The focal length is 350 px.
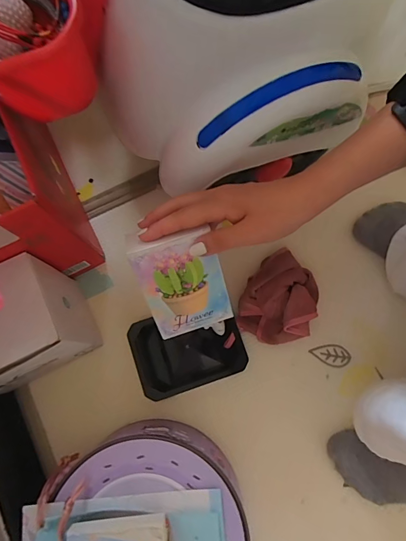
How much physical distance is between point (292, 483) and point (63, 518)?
0.871ft

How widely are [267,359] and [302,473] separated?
0.463 ft

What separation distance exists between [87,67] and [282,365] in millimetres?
391

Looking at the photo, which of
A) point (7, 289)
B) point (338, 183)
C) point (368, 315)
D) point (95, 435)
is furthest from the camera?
point (368, 315)

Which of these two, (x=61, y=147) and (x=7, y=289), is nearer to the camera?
(x=7, y=289)

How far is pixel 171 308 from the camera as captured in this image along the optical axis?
0.348 meters

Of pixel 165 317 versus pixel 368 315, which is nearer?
pixel 165 317

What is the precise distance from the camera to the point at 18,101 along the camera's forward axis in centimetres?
27.9

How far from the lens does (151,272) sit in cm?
31.9

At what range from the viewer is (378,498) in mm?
405

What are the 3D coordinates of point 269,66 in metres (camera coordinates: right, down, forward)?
(0.058, -0.177, 0.303)

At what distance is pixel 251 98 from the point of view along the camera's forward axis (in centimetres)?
30.1

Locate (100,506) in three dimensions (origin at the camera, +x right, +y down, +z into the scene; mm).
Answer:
(-99, 227, 334)

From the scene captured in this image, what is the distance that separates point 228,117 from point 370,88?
20.5cm

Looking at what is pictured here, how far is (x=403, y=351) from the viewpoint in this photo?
45.6 centimetres

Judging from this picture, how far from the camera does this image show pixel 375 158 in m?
0.280

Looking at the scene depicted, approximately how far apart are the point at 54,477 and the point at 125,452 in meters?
0.092

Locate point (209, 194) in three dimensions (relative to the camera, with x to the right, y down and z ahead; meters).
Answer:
(0.005, -0.067, 0.304)

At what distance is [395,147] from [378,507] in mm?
412

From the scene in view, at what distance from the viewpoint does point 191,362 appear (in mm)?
445

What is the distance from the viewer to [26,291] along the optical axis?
33.7 centimetres

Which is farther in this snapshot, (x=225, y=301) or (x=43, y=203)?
(x=225, y=301)

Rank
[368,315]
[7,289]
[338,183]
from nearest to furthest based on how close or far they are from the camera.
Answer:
[338,183]
[7,289]
[368,315]
